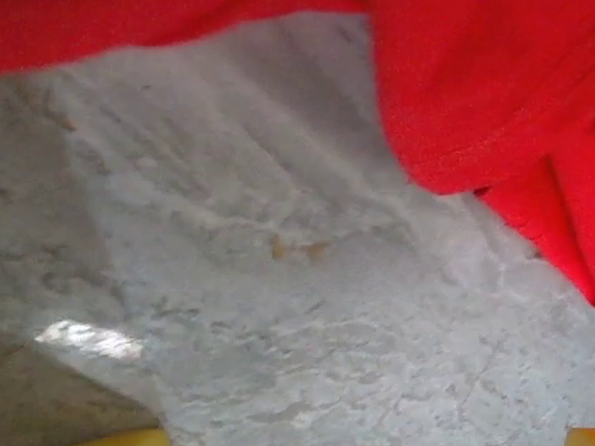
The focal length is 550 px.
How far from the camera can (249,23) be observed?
0.238ft

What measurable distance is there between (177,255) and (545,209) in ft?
0.236

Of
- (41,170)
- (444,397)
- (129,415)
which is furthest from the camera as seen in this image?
(444,397)

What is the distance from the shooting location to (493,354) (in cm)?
13.8

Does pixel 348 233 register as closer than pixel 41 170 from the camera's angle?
No

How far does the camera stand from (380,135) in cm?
9.1

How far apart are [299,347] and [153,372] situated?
27 millimetres

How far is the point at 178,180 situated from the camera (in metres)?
0.077

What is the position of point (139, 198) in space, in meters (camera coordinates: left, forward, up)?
(0.020, 0.075, 0.003)

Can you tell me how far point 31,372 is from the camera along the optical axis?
0.077m

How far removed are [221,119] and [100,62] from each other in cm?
1.6

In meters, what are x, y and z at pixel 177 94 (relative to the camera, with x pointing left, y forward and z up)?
(0.015, 0.072, 0.016)

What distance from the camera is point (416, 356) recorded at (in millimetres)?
121

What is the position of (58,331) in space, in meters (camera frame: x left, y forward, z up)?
(0.032, 0.077, -0.015)

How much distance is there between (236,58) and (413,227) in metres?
0.048

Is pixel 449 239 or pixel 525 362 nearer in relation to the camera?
pixel 449 239

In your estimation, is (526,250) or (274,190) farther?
(526,250)

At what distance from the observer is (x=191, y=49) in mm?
70

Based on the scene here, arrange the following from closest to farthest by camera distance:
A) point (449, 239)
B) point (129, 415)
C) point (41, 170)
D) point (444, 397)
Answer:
point (41, 170) < point (129, 415) < point (449, 239) < point (444, 397)

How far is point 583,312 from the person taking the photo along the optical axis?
0.156 metres

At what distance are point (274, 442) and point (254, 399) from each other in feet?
0.046

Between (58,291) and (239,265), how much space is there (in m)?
0.025

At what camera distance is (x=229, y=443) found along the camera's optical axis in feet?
0.333
